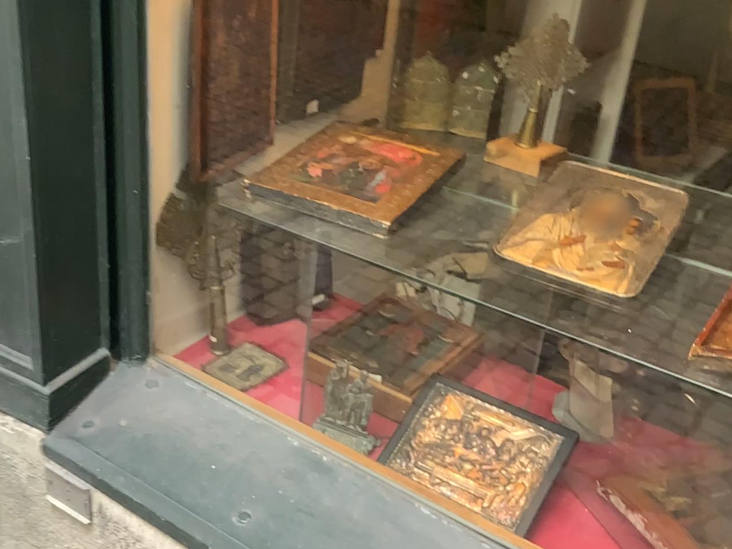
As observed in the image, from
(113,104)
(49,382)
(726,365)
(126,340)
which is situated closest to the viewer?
(726,365)

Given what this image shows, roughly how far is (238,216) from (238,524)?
630 mm

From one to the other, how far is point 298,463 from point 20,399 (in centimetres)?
54

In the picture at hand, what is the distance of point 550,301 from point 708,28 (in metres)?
0.45

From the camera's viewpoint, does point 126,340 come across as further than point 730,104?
Yes

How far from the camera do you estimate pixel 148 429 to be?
1.60 m

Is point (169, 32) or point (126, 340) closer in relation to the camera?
point (169, 32)

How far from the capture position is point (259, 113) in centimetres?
176

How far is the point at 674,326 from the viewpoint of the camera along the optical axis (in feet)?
4.09

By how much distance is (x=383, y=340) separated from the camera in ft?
6.20

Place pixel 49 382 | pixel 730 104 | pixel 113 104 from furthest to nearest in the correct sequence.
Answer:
1. pixel 49 382
2. pixel 113 104
3. pixel 730 104

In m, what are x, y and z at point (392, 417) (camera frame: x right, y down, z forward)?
(0.05, 0.25, 1.65)

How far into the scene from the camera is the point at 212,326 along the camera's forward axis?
1.89 meters

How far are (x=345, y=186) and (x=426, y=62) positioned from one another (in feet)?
1.14

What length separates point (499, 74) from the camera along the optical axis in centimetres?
117

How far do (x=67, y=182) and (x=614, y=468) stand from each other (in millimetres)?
1039

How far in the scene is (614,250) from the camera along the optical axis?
1.38m

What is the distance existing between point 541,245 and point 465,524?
44 cm

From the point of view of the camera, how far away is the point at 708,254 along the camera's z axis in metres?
1.11

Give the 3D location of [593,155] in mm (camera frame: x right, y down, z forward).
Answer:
(278, -146, 1141)

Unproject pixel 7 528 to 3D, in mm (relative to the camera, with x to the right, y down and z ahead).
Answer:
(-727, 515, 1832)

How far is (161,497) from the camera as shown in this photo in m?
1.50

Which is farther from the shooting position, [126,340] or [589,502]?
[126,340]
